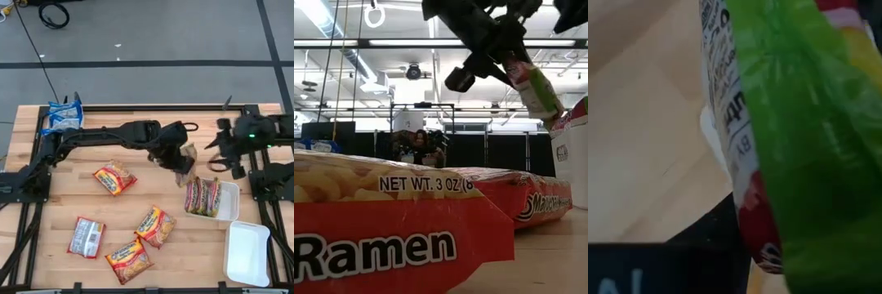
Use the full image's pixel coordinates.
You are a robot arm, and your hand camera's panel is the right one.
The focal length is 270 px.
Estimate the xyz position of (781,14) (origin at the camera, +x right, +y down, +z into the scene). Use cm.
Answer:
(1.1, -3.2, 6.3)

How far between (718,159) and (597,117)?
11.2 cm

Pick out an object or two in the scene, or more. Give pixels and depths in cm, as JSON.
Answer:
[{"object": "green noodle packet", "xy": [832, 155], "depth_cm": 5.2}]

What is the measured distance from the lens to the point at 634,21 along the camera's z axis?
8.85 inches

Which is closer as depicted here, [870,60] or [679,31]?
[870,60]

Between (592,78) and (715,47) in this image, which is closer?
(715,47)

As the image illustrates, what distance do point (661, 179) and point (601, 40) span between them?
0.401 ft

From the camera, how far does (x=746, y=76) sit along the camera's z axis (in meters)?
0.065

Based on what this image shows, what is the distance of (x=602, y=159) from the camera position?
0.748ft

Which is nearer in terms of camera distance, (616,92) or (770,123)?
(770,123)

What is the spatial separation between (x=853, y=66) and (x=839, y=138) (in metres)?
0.018

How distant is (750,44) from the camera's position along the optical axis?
2.57 inches

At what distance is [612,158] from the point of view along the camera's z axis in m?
0.231

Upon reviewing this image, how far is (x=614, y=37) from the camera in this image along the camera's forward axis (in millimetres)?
220

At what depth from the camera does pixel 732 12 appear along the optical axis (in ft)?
0.227

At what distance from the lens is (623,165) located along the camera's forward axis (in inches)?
9.30

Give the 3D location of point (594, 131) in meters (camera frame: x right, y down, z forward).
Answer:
(-0.109, -0.012, 0.223)

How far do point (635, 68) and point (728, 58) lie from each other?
0.601 feet
